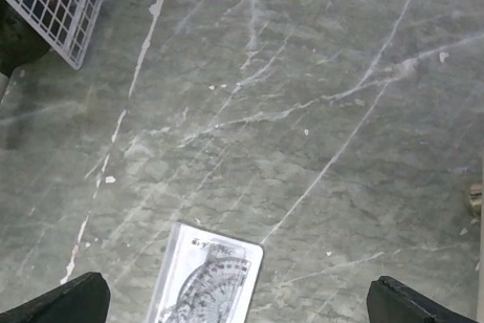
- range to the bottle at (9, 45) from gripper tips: 32.7 centimeters.
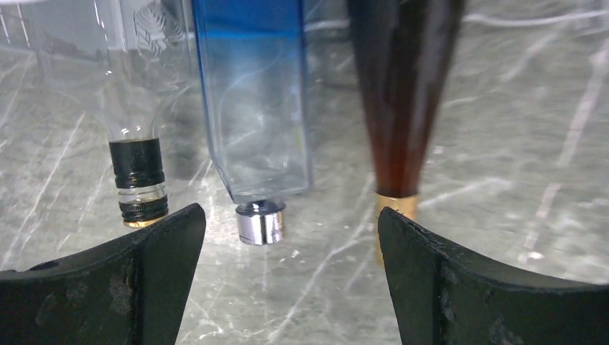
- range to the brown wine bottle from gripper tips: 11.7 centimeters.
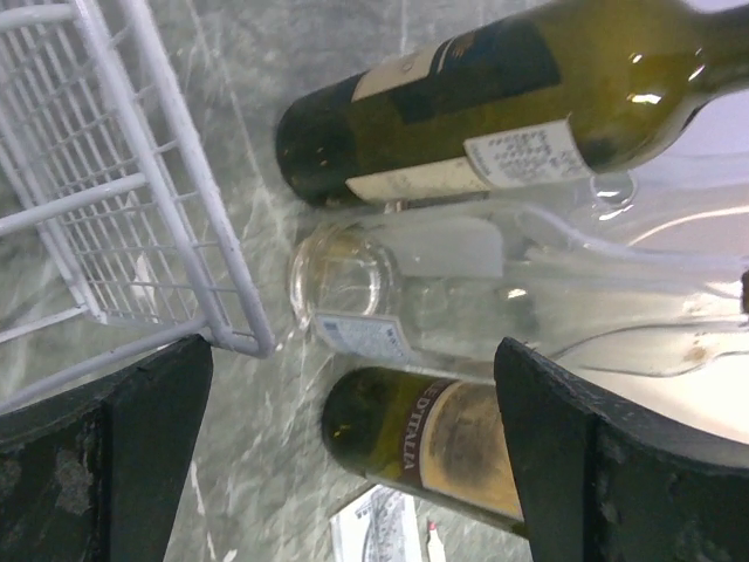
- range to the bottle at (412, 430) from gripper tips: 14.5 centimeters.
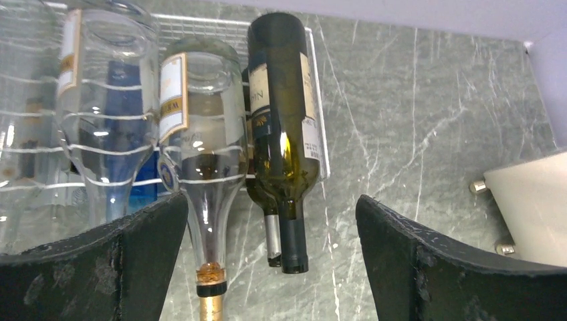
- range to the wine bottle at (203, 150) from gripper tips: 15.0 centimeters.
